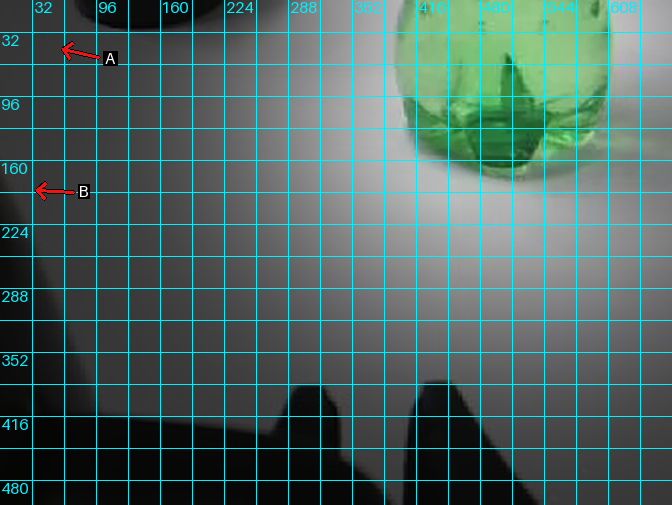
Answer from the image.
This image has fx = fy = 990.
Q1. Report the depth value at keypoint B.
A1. 27.9 centimetres

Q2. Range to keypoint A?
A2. 34.4 centimetres

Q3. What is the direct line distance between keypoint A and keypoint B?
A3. 8.4 centimetres

